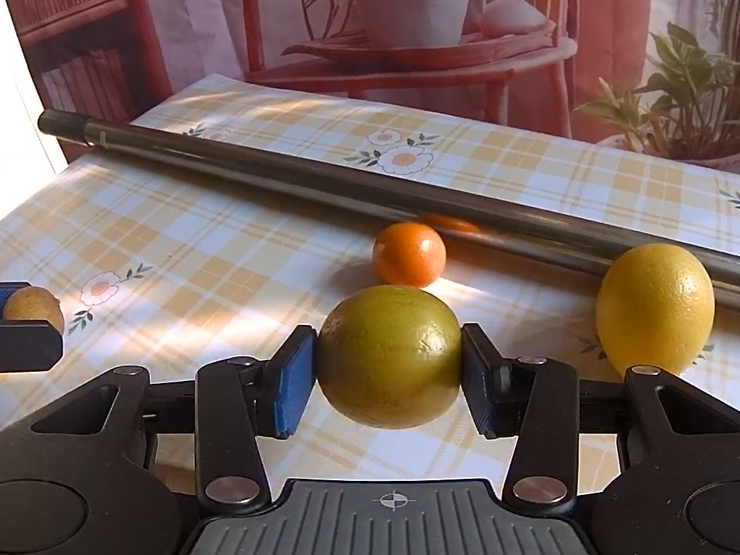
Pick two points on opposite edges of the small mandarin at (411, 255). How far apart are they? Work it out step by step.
Physical span ≈ 3.8 cm
Opposite edges: (372, 255), (446, 255)
Span in the image = 446 - 372 = 74 px
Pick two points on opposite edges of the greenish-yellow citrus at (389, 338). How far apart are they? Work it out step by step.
Physical span ≈ 3.8 cm
Opposite edges: (385, 428), (392, 285)
Span in the image = √((392 - 385)² + (428 - 285)²) = 143 px
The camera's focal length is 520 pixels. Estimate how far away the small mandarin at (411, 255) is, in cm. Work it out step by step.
Distance = focal length · physical span / span in the image = 520 · 3.8 / 74 = 26.7 cm
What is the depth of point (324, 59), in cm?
62.3
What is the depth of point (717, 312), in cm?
23.2
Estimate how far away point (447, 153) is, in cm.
38.5
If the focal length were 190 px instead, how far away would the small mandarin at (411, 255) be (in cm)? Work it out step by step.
Distance = focal length · physical span / span in the image = 190 · 3.8 / 74 = 9.8 cm
